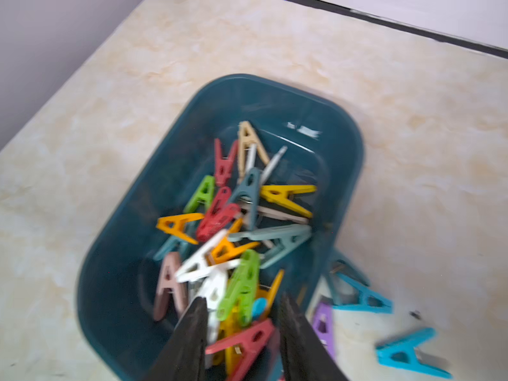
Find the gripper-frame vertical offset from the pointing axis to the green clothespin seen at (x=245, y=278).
The gripper should go 5.5 cm down.
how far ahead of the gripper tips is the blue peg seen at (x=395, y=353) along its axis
3.8 cm from the fingertips.
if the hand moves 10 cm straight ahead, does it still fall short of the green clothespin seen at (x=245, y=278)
no
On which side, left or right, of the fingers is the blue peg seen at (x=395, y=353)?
Right, I think.
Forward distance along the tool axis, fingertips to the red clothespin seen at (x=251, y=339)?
Still 3.9 cm.
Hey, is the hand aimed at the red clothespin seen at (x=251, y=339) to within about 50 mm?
no
